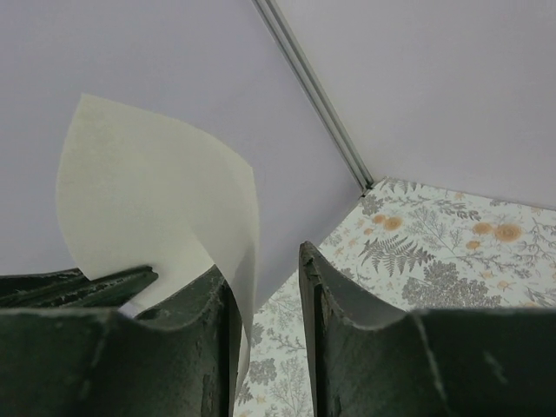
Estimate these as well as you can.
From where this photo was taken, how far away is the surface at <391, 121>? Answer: 69.1 centimetres.
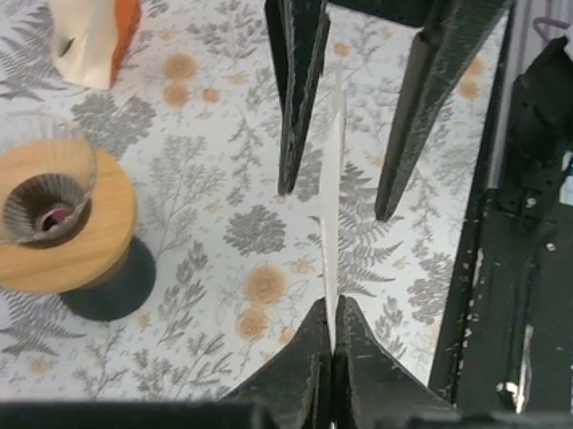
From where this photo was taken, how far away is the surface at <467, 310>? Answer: 51.5 centimetres.
